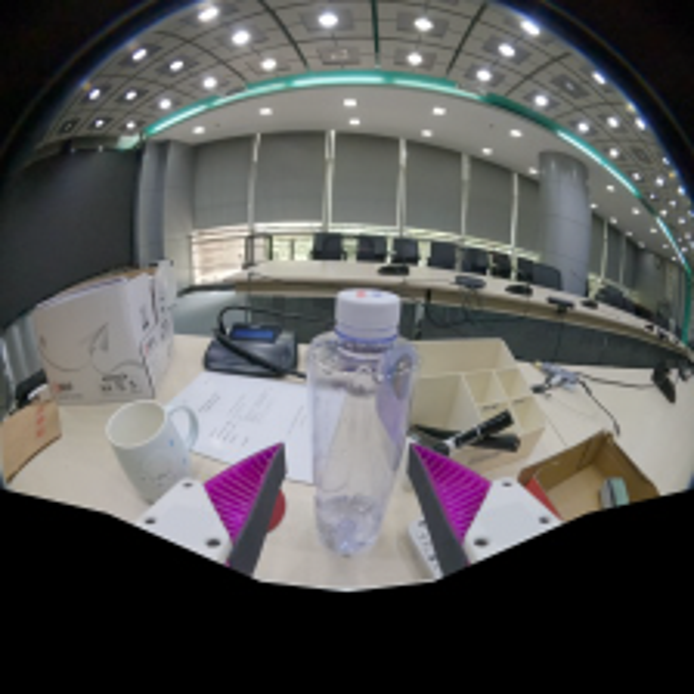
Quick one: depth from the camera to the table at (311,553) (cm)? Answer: Around 20.0 centimetres
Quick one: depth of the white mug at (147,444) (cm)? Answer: Around 18.5 centimetres
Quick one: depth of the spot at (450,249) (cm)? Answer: Around 440.6 centimetres
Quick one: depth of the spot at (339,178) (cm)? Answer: Around 419.4 centimetres
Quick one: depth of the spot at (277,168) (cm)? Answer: Around 401.1 centimetres
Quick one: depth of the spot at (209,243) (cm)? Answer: Around 442.1 centimetres
